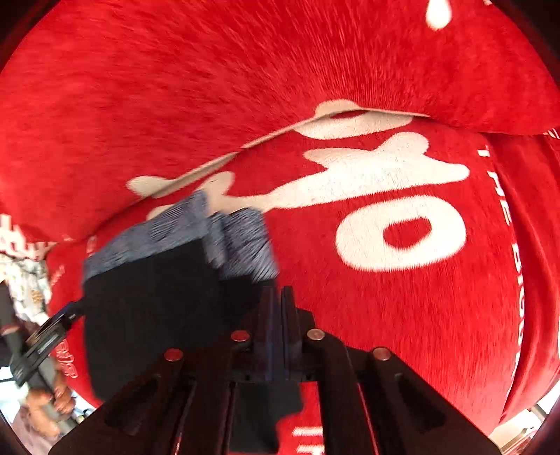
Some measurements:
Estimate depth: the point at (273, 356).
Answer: The depth is 7.4 cm.
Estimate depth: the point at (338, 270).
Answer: The depth is 16.7 cm.
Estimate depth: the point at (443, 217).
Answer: The depth is 15.2 cm.
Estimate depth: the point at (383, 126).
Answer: The depth is 18.1 cm.
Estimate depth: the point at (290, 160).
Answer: The depth is 19.5 cm.
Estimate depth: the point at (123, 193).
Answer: The depth is 19.6 cm.
